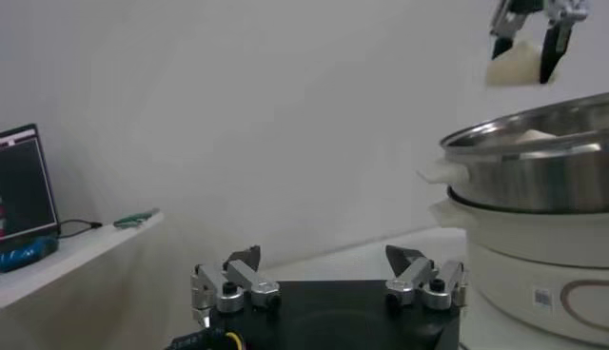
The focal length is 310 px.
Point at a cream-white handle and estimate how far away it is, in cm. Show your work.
Pixel: (451, 217)
Opposite edges: (445, 227), (459, 207)
Size in the image = sqrt((459 - 445)^2 + (227 - 207)^2) = 24 px
True size: about 3.0 cm
Depth = focal length * true size / size in the image = 310 * 3.0 / 24 = 38.8 cm
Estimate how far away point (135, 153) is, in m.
0.730
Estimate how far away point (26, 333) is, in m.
0.834
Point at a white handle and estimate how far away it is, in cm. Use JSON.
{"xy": [442, 171], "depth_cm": 38.0}
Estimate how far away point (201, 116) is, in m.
0.706
